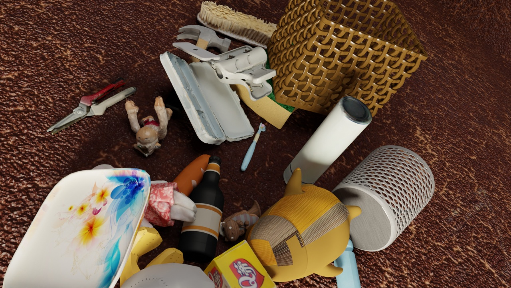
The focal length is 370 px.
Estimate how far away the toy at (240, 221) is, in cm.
64.0
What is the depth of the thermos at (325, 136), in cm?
70.9
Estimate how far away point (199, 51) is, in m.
0.812
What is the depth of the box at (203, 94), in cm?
77.3
